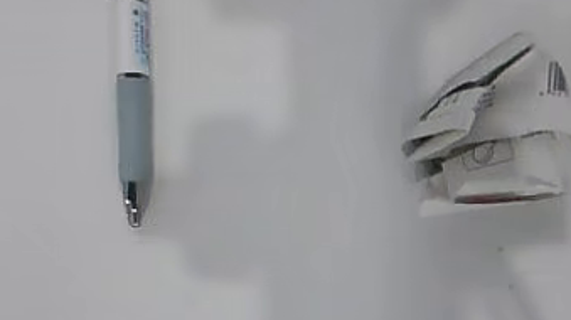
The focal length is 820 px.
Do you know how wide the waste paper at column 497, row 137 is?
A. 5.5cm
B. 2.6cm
A
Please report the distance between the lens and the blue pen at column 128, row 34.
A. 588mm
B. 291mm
B
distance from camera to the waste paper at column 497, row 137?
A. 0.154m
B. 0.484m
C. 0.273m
C
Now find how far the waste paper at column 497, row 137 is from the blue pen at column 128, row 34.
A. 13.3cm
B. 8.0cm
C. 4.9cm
A
